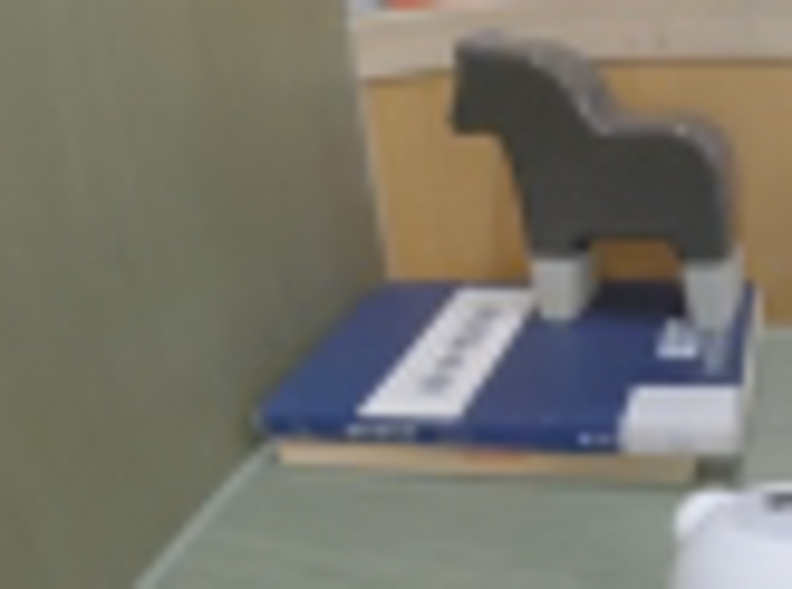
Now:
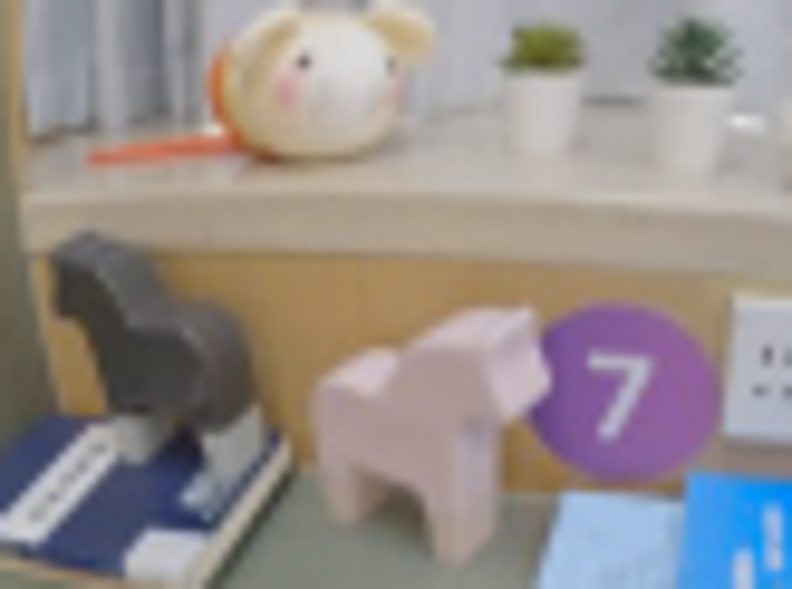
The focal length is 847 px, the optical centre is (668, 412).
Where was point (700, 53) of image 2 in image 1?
out of view
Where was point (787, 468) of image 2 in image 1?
out of view
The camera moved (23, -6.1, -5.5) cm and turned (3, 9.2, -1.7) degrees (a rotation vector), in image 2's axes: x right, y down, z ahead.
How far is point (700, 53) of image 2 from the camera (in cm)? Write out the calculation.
Same point in image 1: out of view, so can't triangulate
Estimated depth ~ 49.8 cm
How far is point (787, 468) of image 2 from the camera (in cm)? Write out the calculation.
Same point in image 1: out of view, so can't triangulate
Estimated depth ~ 51.7 cm
